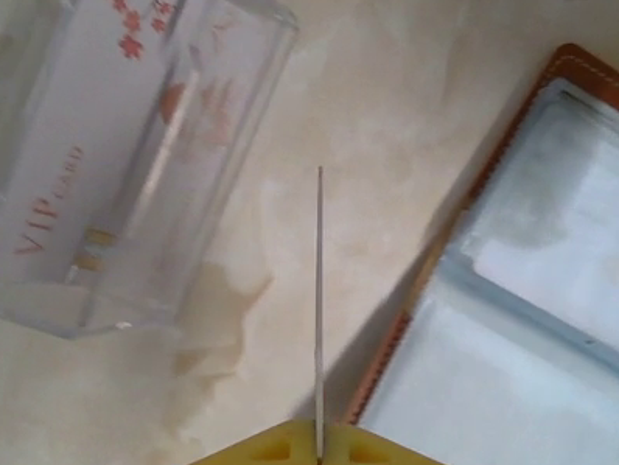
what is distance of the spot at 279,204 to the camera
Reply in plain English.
19.8 cm from the camera.
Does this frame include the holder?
Yes.
